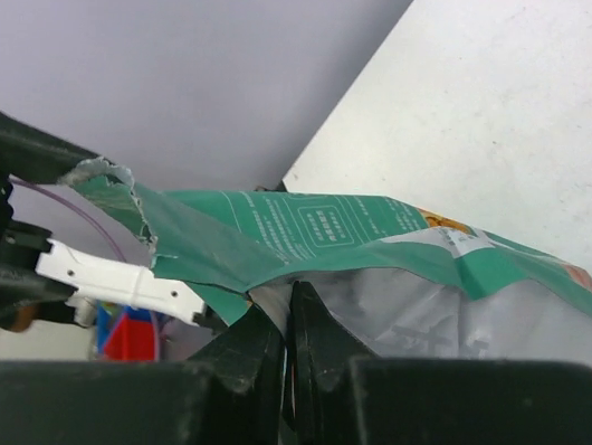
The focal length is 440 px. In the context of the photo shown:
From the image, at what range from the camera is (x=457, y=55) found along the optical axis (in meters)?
0.546

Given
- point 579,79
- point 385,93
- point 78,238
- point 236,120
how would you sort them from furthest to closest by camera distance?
1. point 78,238
2. point 236,120
3. point 385,93
4. point 579,79

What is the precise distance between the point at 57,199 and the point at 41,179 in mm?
577

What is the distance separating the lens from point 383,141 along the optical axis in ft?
1.991

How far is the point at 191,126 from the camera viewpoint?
0.724m

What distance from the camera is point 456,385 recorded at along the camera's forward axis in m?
0.032

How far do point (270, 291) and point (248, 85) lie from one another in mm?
633

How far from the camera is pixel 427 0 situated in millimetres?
624

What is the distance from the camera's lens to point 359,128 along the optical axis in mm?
660

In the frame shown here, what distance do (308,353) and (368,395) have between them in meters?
0.052

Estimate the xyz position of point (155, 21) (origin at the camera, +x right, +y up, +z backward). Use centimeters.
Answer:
(-19.4, 27.7, -61.2)

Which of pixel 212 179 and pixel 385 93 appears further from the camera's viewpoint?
pixel 212 179

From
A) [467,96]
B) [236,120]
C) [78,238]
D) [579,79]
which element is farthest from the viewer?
[78,238]

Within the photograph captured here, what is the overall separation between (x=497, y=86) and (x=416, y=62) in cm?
14.9

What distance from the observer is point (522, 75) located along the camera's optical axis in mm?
463

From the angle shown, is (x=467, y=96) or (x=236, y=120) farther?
(x=236, y=120)

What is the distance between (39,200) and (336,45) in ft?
1.838

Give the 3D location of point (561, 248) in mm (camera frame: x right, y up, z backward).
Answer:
(231, -23, -377)

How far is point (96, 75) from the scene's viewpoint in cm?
63.2

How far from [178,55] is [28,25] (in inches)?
7.48

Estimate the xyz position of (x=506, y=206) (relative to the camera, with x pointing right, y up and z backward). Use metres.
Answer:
(0.208, 0.016, -0.431)

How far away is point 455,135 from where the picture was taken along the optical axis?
20.08 inches

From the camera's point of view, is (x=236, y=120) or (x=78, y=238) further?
(x=78, y=238)
